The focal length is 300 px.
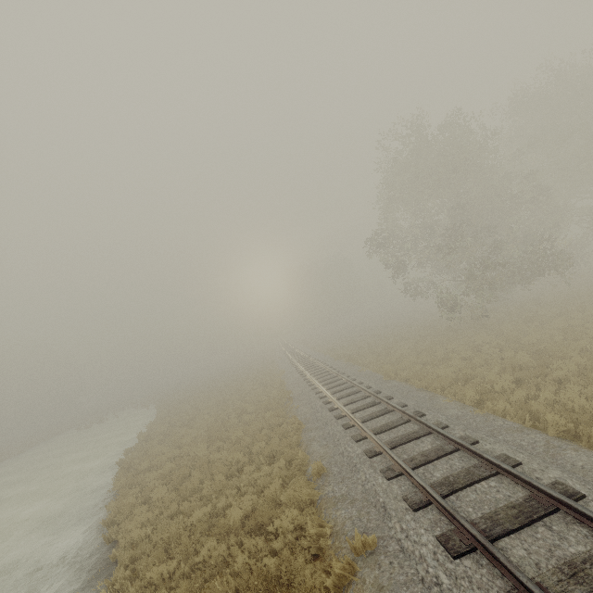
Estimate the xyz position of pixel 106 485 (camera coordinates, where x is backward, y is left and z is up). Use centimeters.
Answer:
(-1528, 981, -972)

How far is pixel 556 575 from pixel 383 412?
709 centimetres

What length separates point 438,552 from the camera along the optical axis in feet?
15.6

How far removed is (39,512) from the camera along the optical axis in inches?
591

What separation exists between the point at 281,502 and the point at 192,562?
2.45 metres

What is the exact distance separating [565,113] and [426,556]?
1333 inches

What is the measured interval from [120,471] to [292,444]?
31.2 ft

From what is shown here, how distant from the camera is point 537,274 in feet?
76.5

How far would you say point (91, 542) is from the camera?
32.9ft

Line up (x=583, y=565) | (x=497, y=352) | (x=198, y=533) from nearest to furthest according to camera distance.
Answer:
1. (x=583, y=565)
2. (x=198, y=533)
3. (x=497, y=352)

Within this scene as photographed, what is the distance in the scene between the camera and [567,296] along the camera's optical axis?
2219 cm

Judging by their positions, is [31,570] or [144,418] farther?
[144,418]

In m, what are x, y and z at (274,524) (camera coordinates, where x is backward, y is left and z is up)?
(-6.92, 0.51, -5.33)

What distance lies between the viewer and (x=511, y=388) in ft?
33.6

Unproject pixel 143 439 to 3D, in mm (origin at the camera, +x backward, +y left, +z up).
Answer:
(-19969, 10328, -9641)

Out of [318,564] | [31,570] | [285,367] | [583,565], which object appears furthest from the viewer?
[285,367]

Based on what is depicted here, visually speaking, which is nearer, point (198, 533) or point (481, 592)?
point (481, 592)

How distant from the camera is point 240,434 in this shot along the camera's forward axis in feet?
47.1

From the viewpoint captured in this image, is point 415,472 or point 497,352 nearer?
point 415,472

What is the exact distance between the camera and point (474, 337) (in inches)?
728

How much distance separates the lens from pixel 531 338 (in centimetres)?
1456

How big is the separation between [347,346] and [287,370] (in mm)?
8346
